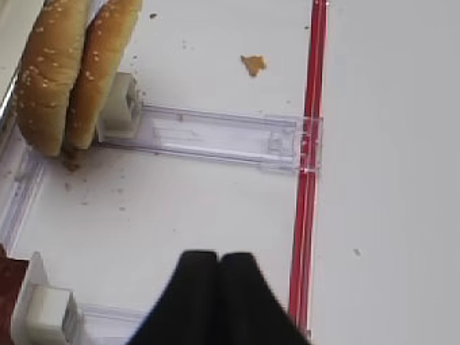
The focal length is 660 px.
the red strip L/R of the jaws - right
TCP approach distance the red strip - 20.0 centimetres
